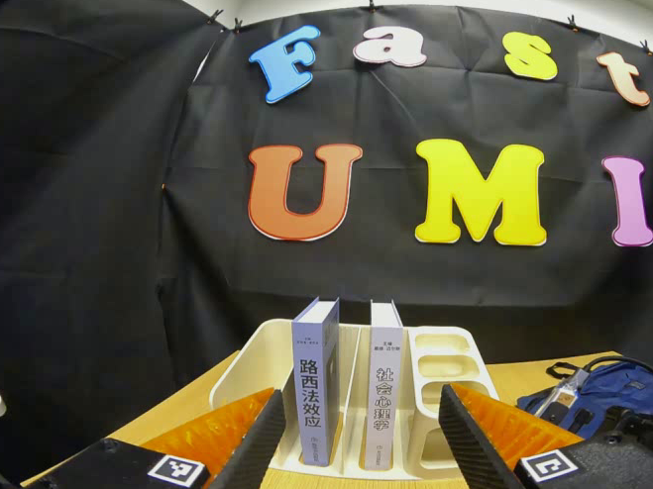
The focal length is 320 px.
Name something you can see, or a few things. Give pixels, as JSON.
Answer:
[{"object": "schoolbag", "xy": [611, 398]}]

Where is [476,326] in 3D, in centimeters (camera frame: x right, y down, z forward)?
(36.4, 22.7, 69.0)

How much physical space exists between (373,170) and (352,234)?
189 mm

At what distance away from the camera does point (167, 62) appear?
0.762m

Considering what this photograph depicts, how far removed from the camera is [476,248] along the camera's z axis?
2.320 feet

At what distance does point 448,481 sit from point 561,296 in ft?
2.090

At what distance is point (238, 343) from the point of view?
2.639 feet

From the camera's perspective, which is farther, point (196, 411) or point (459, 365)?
point (196, 411)

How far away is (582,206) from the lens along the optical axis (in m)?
0.640

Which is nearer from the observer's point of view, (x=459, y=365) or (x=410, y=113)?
(x=459, y=365)

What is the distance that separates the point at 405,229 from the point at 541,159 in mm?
445

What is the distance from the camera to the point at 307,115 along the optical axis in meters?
0.815

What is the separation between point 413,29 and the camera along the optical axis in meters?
0.784

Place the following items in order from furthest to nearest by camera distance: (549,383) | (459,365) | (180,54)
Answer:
(180,54), (549,383), (459,365)

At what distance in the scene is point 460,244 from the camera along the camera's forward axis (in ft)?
2.346

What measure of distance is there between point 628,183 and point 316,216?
897 mm

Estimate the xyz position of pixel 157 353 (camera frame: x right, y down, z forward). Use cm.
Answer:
(-49.7, 34.2, 76.6)

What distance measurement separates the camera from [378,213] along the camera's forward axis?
29.71 inches
